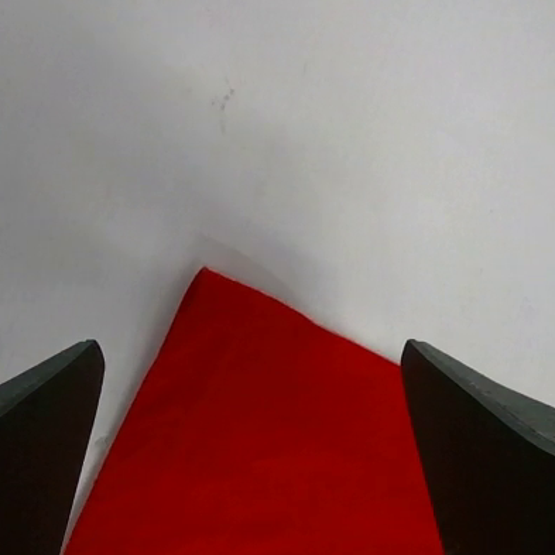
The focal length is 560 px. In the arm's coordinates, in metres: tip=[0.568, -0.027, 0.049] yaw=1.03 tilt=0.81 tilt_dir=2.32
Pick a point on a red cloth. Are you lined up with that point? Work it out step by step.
Red cloth: pixel (257, 493)
Going straight down, the gripper lands at: (212, 333)
Offset right in the picture ≈ 0.016 m
Offset up in the picture ≈ -0.057 m
Picture right, in the arm's axes = (cos(yaw), sin(yaw)) = (cos(1.03), sin(1.03)) = (0.515, 0.857)
Picture up, in the arm's axes = (-sin(yaw), cos(yaw)) = (-0.857, 0.515)
Move = offset right · picture right + offset up · picture up = 0.016 · (0.515, 0.857) + (-0.057) · (-0.857, 0.515) = (0.057, -0.016) m
New position = tip + move = (0.568, -0.027) + (0.057, -0.016) = (0.625, -0.043) m
Length of the move = √(0.057² + (-0.016)²) = 0.059 m
Lined up (within 0.02 m)? 0.059 ≥ 0.02, so no
